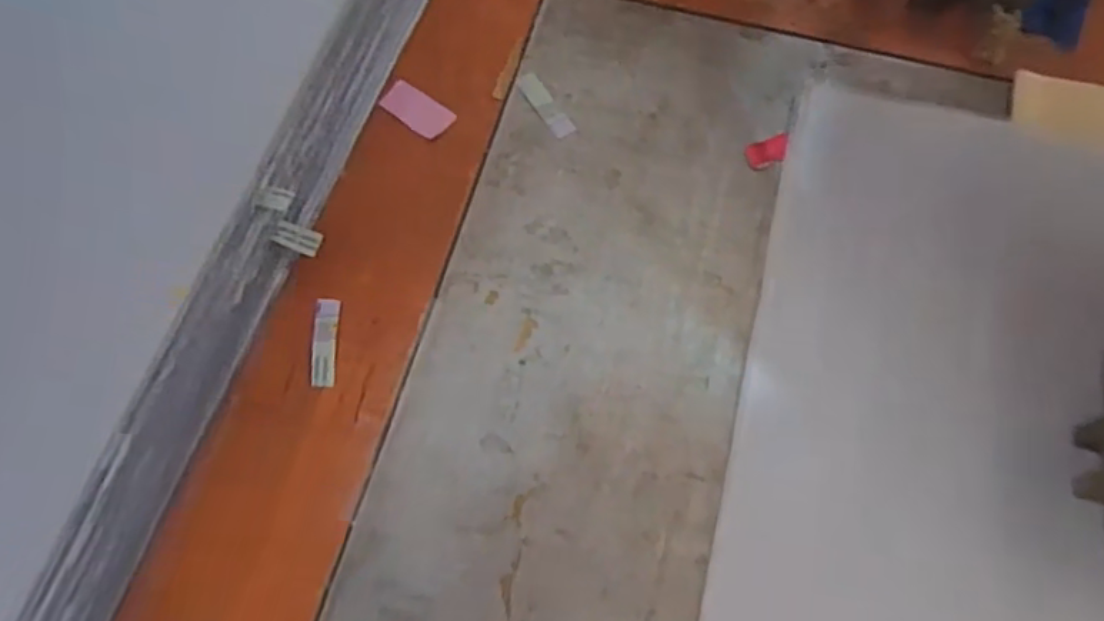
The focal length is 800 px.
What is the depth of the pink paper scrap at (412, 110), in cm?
36.5
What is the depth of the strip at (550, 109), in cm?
37.1
